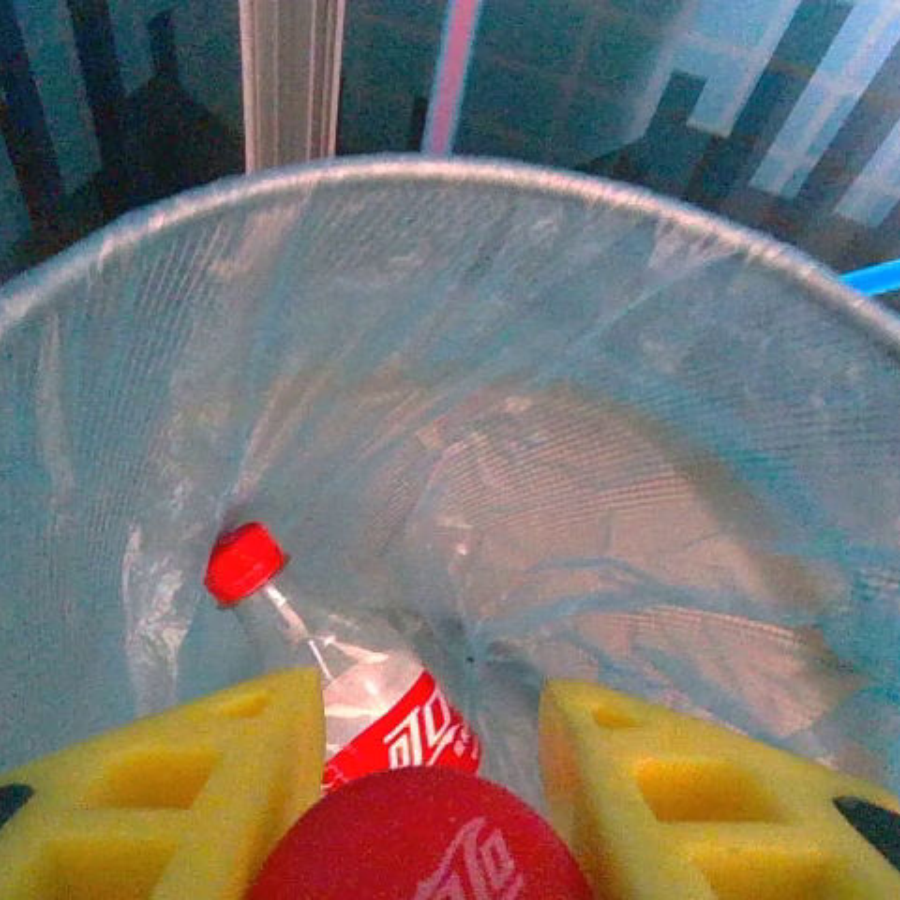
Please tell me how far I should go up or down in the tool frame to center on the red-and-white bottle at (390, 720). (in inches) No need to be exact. Down by 5 in.
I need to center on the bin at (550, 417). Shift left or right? Right.
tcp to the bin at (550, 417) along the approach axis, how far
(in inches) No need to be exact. 7 in.
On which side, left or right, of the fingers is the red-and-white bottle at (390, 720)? Left.
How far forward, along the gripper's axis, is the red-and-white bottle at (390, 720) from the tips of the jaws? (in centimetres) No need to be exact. 12 cm.
